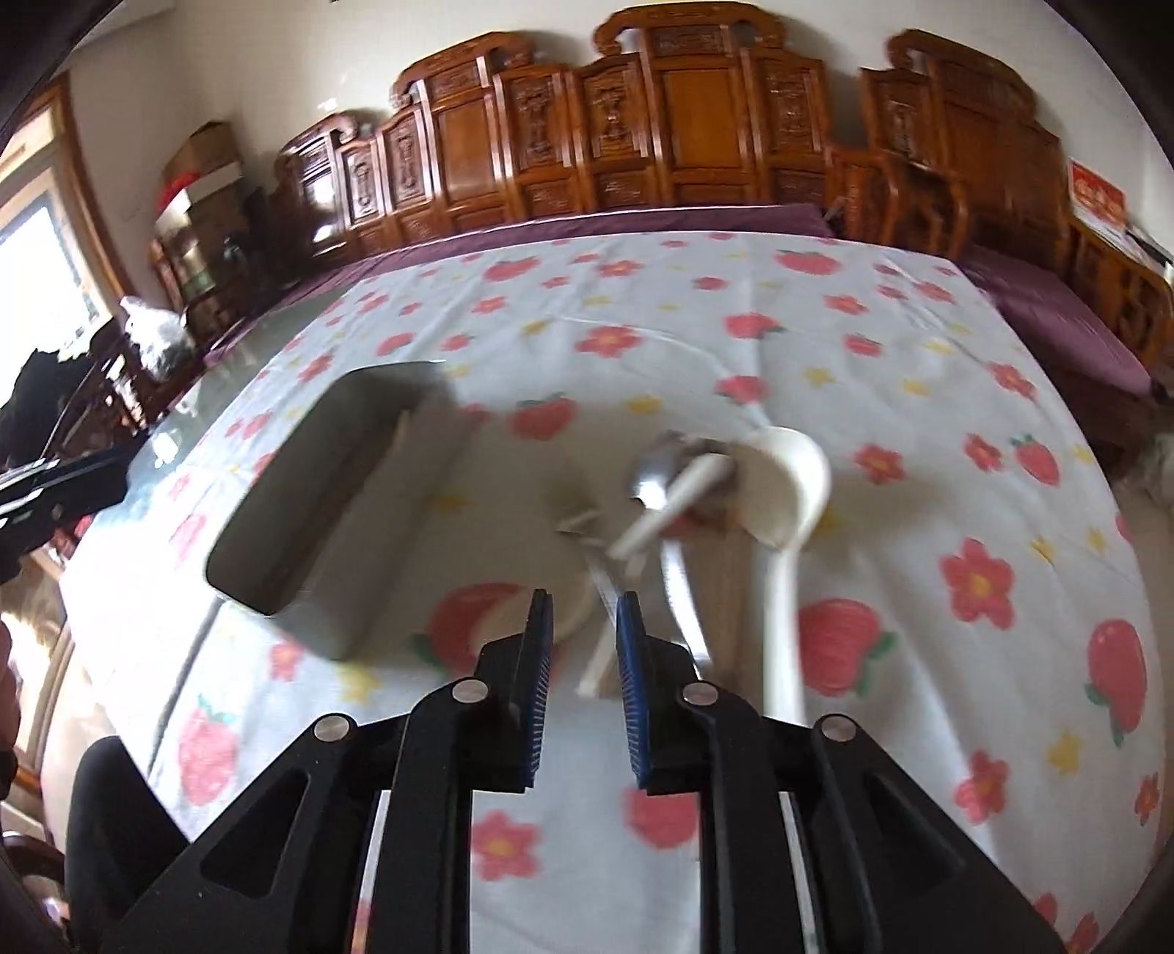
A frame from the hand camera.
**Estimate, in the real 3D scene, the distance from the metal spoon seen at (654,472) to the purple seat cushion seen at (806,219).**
96.5 centimetres.

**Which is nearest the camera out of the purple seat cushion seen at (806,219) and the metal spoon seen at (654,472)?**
The metal spoon.

